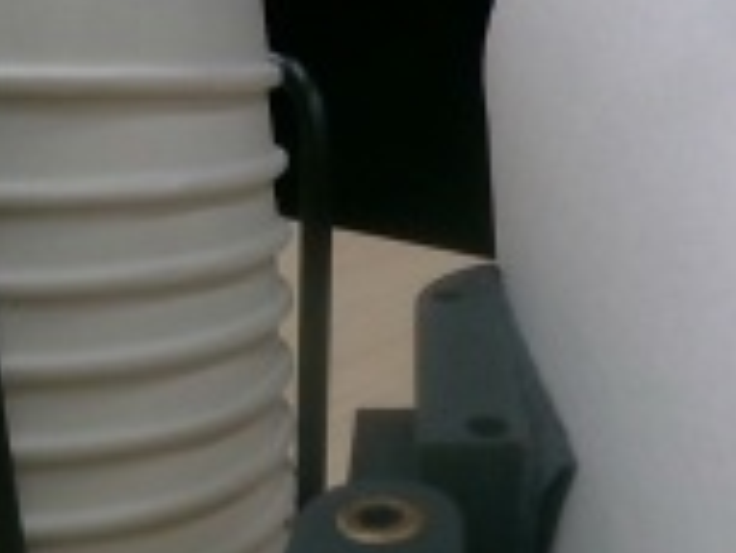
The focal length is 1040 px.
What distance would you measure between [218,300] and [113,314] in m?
0.02

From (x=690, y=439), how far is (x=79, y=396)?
0.398ft

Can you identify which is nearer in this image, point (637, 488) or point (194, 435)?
point (637, 488)

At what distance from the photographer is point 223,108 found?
0.591 feet

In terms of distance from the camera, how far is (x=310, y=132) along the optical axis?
0.21 meters

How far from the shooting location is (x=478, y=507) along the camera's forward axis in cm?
7.8

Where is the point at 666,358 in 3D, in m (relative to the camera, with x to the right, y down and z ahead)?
(0.022, 0.006, 0.074)

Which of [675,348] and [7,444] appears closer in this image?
[675,348]

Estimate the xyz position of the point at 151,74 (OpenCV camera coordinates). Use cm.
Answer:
(-3.3, -3.2, 16.5)

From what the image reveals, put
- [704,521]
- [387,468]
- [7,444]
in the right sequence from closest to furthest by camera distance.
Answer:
[704,521] < [387,468] < [7,444]

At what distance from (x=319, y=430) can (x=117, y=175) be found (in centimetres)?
7.7

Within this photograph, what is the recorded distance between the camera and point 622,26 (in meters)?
0.10

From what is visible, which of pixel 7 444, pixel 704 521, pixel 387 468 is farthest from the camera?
pixel 7 444

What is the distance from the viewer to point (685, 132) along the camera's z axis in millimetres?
82

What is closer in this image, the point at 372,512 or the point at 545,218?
the point at 372,512

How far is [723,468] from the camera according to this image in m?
0.07

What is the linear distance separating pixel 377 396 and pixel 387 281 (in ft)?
0.49

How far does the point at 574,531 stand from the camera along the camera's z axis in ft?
0.26

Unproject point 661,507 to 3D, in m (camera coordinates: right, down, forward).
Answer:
(0.020, 0.016, 0.069)

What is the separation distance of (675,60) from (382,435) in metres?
0.04

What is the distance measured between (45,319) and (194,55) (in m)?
0.05

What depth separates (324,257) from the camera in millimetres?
215

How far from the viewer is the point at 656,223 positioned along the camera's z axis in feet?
0.26
